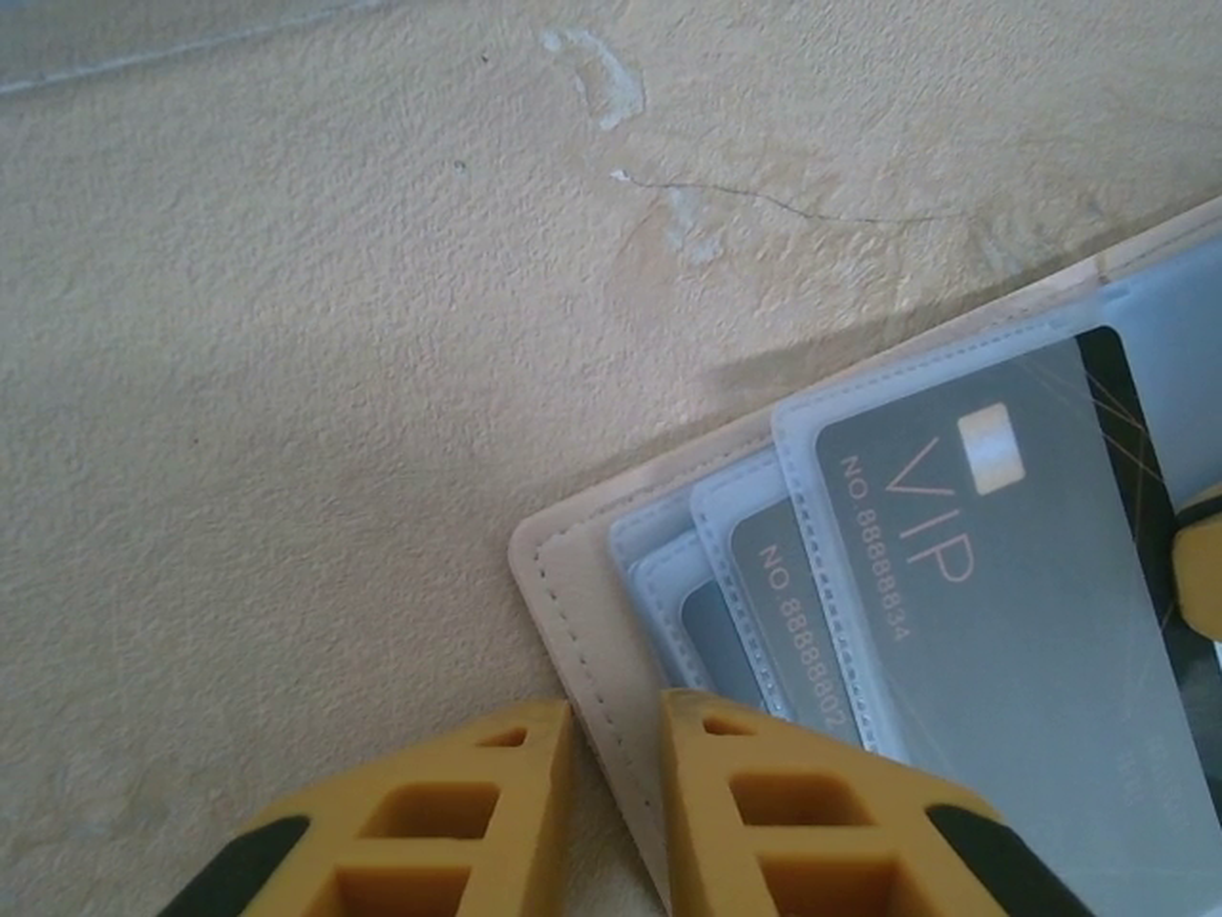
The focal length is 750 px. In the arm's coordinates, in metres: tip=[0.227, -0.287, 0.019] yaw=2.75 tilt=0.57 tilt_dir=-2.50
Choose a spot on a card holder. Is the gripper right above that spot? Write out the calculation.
Card holder: at (575, 581)
Where the gripper would land: (609, 725)
Offset right in the picture ≈ -0.004 m
Offset up in the picture ≈ 0.018 m
Picture right, in the arm's axes = (cos(yaw), sin(yaw)) = (cos(2.75), sin(2.75)) = (-0.924, 0.382)
Picture up, in the arm's axes = (-sin(yaw), cos(yaw)) = (-0.382, -0.924)
Move = offset right × picture right + offset up × picture up = -0.004 × (-0.924, 0.382) + 0.018 × (-0.382, -0.924) = (-0.003, -0.018) m
Target = tip + move = (0.227, -0.287) + (-0.003, -0.018) = (0.224, -0.305) m
Length of the move = √((-0.003)² + (-0.018)²) = 0.018 m
Lined up (within 0.02 m)? 0.018 < 0.02, so yes
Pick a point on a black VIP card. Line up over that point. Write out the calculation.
Black VIP card: at (999, 495)
Where the gripper would land: (609, 725)
Offset right in the picture ≈ 0.054 m
Offset up in the picture ≈ 0.029 m
Picture right, in the arm's axes = (cos(yaw), sin(yaw)) = (cos(2.75), sin(2.75)) = (-0.924, 0.382)
Picture up, in the arm's axes = (-sin(yaw), cos(yaw)) = (-0.382, -0.924)
Move = offset right × picture right + offset up × picture up = 0.054 × (-0.924, 0.382) + 0.029 × (-0.382, -0.924) = (-0.061, -0.006) m
Target = tip + move = (0.227, -0.287) + (-0.061, -0.006) = (0.166, -0.293) m
Length of the move = √((-0.061)² + (-0.006)²) = 0.061 m
Lined up already (within 0.02 m)? 0.061 ≥ 0.02, so no
